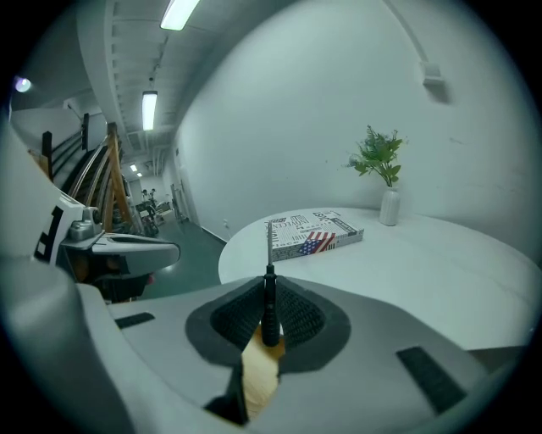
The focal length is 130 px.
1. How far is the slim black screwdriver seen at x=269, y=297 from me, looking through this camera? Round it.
4 in
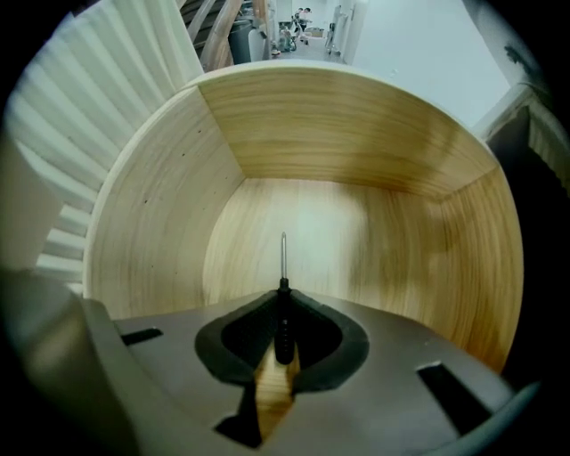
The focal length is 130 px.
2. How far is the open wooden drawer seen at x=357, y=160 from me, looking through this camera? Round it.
4 in
